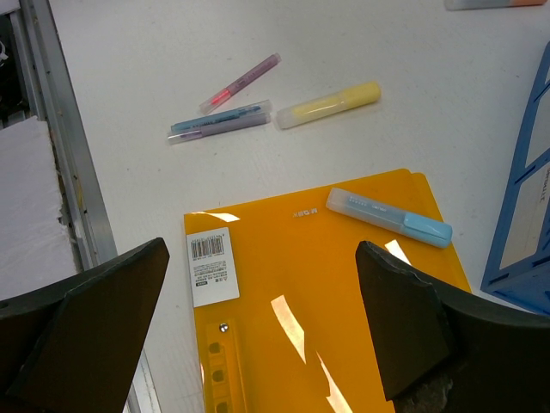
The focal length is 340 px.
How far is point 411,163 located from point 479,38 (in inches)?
8.05

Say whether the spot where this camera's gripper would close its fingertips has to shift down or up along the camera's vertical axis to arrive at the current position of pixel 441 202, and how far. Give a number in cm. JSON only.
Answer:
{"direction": "up", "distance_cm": 2.5}

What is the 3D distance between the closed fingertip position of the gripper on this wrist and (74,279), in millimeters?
74

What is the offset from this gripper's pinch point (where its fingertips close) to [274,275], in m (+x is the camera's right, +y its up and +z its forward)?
(0.006, -0.042, 0.161)

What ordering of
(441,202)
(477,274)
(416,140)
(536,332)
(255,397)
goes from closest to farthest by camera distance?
(536,332), (255,397), (477,274), (441,202), (416,140)

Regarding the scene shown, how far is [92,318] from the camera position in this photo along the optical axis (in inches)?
3.57

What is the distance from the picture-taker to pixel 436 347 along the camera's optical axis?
7.8cm

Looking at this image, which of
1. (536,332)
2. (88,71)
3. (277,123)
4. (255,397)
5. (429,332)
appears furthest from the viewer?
(88,71)

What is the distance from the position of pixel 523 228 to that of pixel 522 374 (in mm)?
256

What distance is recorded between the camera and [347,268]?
311mm

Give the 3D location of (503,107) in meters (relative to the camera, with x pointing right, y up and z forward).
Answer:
(0.251, 0.114, 0.367)

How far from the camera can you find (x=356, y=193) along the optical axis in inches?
13.44

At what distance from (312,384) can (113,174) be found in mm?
304

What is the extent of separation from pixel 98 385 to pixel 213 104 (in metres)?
0.36

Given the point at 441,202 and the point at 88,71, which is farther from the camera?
the point at 88,71

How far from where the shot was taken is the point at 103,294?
0.10 metres

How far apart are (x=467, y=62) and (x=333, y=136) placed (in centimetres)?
19.2

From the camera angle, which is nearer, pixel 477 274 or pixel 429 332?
pixel 429 332

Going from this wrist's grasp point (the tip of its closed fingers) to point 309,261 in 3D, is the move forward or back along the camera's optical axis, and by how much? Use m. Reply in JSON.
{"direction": "forward", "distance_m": 0.166}

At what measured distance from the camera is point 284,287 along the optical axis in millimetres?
306

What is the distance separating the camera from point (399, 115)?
1.233 feet

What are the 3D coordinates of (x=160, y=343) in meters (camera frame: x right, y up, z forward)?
(-0.104, -0.120, 0.303)

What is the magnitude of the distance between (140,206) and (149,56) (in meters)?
0.23

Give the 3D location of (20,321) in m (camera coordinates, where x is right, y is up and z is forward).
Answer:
(-0.050, -0.022, 0.065)

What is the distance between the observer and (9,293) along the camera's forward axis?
0.34m

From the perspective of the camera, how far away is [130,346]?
0.374 ft

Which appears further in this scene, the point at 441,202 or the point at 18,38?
the point at 18,38
